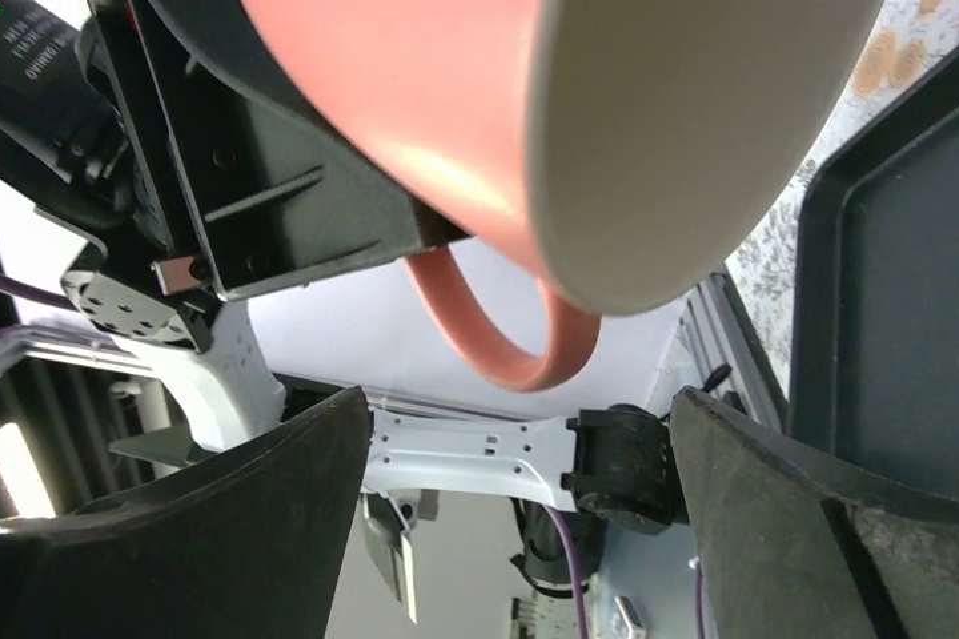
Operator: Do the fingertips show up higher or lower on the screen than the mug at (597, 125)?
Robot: lower
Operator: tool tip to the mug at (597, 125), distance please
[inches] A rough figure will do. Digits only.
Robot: 4
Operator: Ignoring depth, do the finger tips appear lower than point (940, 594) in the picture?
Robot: no
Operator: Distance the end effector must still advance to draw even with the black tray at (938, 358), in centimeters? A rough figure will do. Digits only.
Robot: 10
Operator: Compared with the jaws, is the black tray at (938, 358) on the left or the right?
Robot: right
